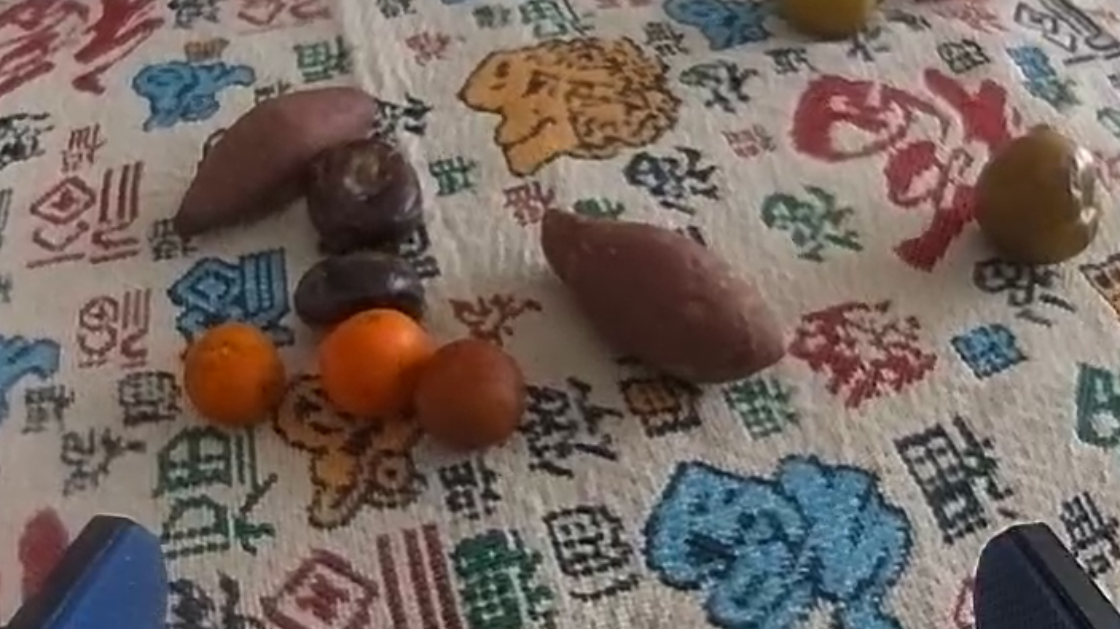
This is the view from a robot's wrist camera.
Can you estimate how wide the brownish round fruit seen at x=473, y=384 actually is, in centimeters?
3.2

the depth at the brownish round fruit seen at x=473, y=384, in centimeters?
27.7

